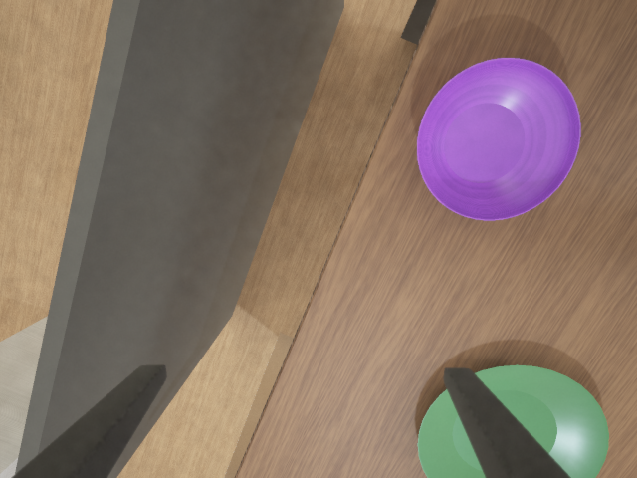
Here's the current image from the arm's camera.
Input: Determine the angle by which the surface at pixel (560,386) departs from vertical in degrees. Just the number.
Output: 64
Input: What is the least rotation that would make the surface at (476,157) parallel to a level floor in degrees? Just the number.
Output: 0
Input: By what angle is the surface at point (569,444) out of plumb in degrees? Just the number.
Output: 69
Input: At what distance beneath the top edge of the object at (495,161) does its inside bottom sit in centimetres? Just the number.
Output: 3.4
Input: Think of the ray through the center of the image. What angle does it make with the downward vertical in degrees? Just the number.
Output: 15
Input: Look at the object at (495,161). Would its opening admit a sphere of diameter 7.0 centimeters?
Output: yes
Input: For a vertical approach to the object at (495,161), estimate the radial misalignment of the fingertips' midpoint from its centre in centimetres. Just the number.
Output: 16.7
